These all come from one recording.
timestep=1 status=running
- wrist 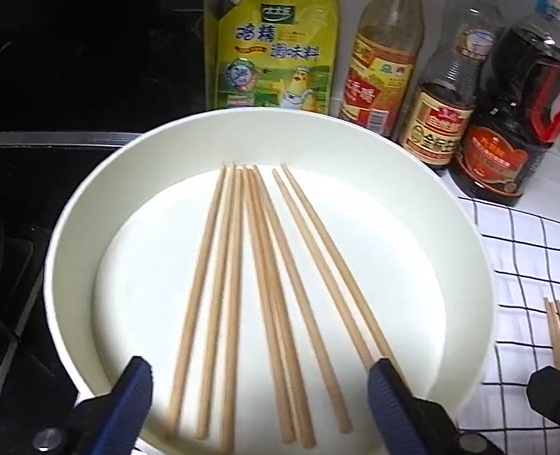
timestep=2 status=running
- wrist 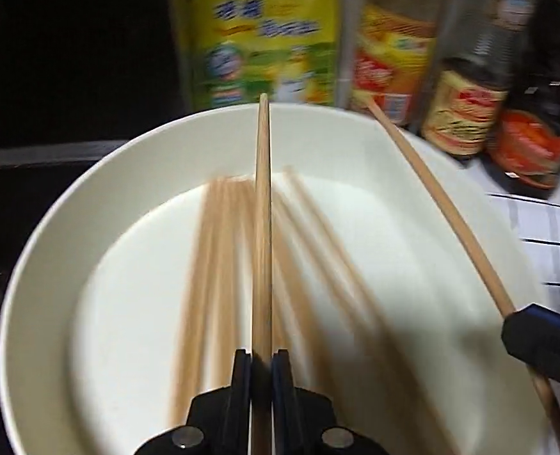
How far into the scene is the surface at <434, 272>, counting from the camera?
Roughly 25.0 cm.
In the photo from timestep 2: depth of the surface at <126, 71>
Roughly 28.2 cm.
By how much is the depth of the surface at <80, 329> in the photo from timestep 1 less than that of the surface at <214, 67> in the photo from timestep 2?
11.1 cm.
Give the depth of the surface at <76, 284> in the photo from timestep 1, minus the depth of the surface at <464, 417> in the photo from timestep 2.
4.1 cm.
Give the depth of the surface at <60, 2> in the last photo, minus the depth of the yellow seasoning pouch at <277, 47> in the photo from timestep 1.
-16.1 cm.
